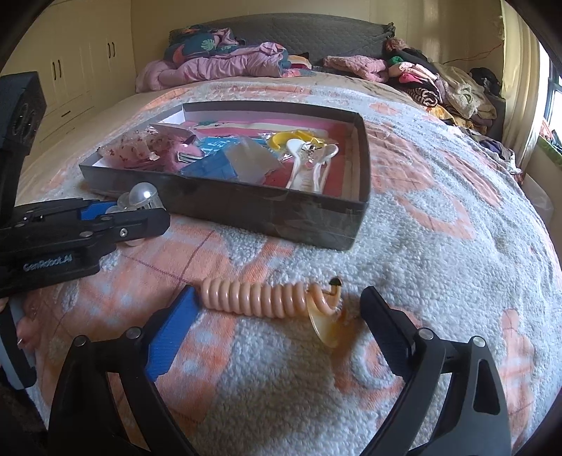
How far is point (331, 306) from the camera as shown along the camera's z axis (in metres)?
0.095

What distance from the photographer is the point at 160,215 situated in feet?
0.414

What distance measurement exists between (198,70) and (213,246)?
1.392 meters

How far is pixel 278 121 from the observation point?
11.49 inches

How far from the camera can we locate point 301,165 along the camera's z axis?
5.77 inches

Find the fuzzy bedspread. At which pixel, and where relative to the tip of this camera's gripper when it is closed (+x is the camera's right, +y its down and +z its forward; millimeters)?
(439, 246), offset (117, -25, -2)

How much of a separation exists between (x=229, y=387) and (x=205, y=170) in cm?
14.0

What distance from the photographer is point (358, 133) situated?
0.231 m

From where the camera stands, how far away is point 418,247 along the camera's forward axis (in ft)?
0.418

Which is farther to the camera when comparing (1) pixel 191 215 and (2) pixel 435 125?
(2) pixel 435 125

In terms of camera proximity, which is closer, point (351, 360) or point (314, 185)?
point (351, 360)

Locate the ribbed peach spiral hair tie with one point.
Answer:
(260, 298)

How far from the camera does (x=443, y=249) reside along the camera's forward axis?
125 millimetres

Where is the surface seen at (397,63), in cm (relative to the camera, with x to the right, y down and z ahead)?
(84.1, -118.6, 100.3)

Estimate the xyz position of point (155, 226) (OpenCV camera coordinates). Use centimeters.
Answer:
(-8.1, -0.2, 12.5)

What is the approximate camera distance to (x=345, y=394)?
0.076 m

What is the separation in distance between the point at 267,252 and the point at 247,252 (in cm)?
1.2

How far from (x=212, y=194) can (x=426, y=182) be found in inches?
8.45
